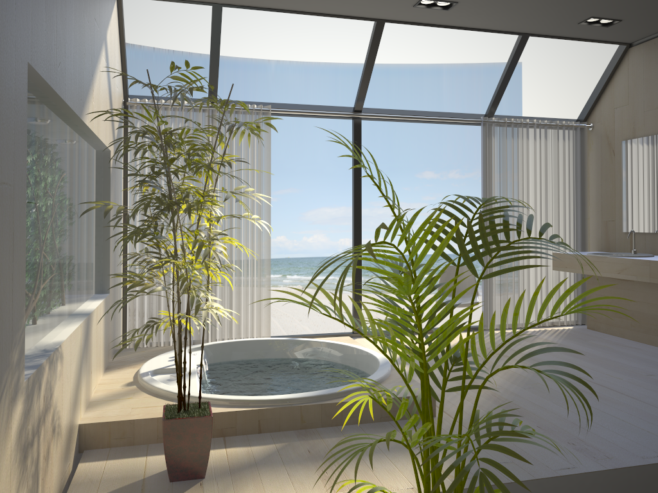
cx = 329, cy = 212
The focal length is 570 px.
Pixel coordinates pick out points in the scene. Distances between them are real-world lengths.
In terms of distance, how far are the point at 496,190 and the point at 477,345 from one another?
1.55 m

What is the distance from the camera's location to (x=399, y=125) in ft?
52.2

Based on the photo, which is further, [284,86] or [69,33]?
[284,86]

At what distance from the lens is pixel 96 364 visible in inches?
127

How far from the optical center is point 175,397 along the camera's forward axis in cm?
303

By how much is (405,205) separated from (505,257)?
10.3 metres

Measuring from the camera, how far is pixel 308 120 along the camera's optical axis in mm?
15715

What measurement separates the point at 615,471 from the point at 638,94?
3929mm

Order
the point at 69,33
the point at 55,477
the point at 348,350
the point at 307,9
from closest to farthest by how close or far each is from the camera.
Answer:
the point at 55,477
the point at 69,33
the point at 348,350
the point at 307,9

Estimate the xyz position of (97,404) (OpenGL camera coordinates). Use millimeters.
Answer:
(-1199, -997, -2945)

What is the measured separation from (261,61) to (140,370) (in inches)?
513

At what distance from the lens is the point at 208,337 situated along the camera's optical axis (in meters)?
4.83

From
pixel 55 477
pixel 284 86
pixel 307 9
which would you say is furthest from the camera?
pixel 284 86

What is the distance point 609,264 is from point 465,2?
99.4 inches

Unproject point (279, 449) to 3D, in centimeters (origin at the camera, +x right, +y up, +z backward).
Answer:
(-23, -112, -267)

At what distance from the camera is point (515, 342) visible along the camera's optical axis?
4.81ft

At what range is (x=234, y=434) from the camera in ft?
9.33

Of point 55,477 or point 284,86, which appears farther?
point 284,86

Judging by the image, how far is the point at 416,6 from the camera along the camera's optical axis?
4.42m

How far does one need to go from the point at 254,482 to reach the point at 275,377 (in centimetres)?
151

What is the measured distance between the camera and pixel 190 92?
2.28 metres

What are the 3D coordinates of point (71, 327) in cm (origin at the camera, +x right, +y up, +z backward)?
(-119, -53, -262)

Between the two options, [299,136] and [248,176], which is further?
[299,136]
